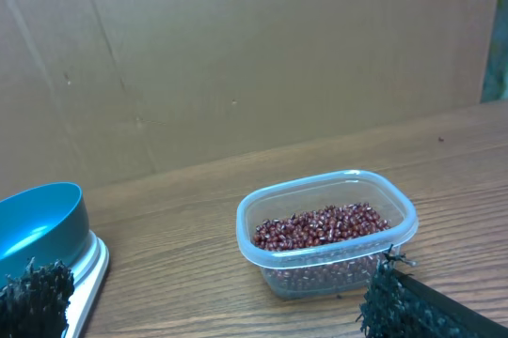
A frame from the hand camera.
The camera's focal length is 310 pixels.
(1) Would the hand remain short of the bowl near (x=331, y=268) following a 20 cm forward move along its axis?
(A) No
(B) Yes
Solution: A
(2) Sideways distance, fingertips to the bowl near (x=331, y=268)?
(A) 9 cm to the left
(B) 9 cm to the right
Solution: B
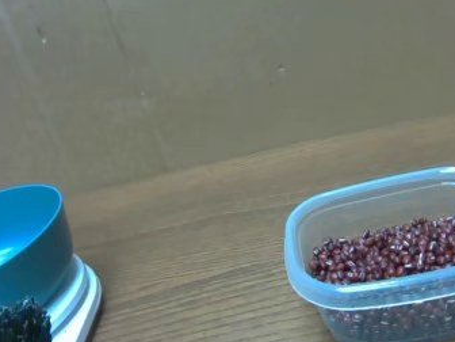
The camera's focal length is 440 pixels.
(3) Would the hand remain short of the bowl near (x=421, y=308) following a 6 cm forward move along its axis?
(A) Yes
(B) No
Solution: A
(4) Sideways distance, fingertips to the bowl near (x=421, y=308)?
(A) 9 cm to the left
(B) 9 cm to the right
Solution: B
